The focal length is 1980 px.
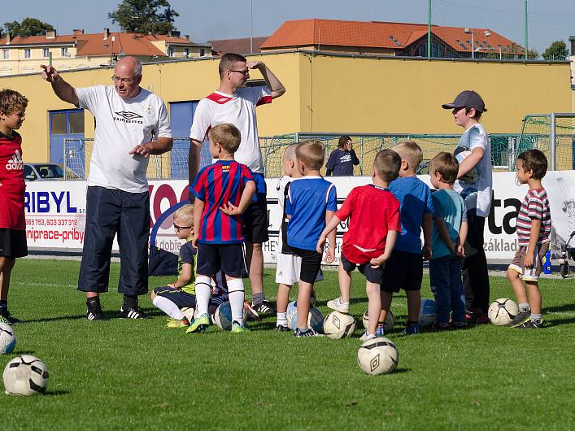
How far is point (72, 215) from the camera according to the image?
130ft

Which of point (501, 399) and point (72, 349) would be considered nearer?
point (501, 399)

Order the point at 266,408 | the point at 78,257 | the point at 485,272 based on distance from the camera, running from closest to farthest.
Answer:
the point at 266,408, the point at 485,272, the point at 78,257

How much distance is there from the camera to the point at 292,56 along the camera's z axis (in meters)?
75.6

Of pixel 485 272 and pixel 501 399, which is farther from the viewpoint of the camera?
pixel 485 272

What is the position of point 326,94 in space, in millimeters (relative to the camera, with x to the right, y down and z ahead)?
(1520, -4701, 77099)

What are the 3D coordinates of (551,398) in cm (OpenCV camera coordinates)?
(146, 101, 1099)

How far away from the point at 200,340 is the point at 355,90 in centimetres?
6299

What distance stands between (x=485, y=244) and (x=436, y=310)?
44.1 feet

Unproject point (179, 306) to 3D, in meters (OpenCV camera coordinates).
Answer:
(-1.00, 0.84, 18.30)

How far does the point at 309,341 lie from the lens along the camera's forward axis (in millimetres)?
15531

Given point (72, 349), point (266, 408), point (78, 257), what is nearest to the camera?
point (266, 408)

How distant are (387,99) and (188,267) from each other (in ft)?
202

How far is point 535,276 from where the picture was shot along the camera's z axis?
16888 millimetres

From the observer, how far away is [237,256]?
16.7m

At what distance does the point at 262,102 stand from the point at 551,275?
35.1 ft

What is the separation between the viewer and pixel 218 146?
1659 cm

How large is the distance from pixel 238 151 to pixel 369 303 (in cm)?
391

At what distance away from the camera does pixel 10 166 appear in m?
18.0

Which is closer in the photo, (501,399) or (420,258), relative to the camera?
(501,399)

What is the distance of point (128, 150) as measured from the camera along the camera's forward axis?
729 inches

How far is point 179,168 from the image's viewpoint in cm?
4399

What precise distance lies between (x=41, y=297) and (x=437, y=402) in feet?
43.8
